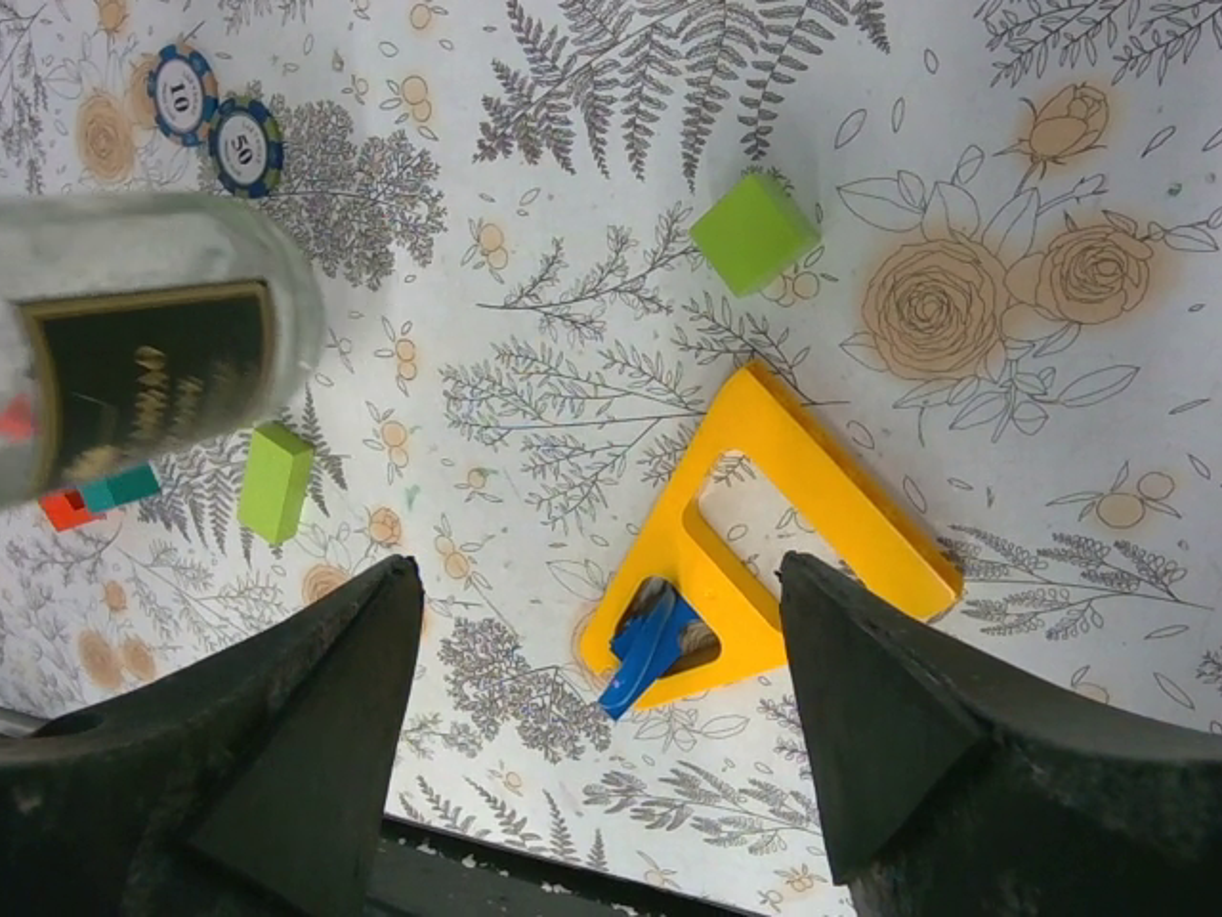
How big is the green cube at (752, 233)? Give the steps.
Physical size ≈ 2.7 cm
Edges: (713, 264), (791, 203)
Size in pixels = √((791 − 713)² + (264 − 203)²) = 99 px
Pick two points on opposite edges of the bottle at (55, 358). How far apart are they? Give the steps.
Physical size ≈ 8.0 cm
Edges: (55, 197), (55, 488)
Size in pixels = 488 − 197 = 291 px
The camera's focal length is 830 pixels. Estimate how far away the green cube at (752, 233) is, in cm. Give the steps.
Distance = focal length × physical size / size in pixels = 830 × 2.7 / 99 = 22.6 cm
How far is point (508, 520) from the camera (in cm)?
33.1
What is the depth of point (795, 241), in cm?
23.0
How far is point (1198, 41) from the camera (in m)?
0.198
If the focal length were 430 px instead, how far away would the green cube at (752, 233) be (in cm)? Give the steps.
Distance = focal length × physical size / size in pixels = 430 × 2.7 / 99 = 11.7 cm
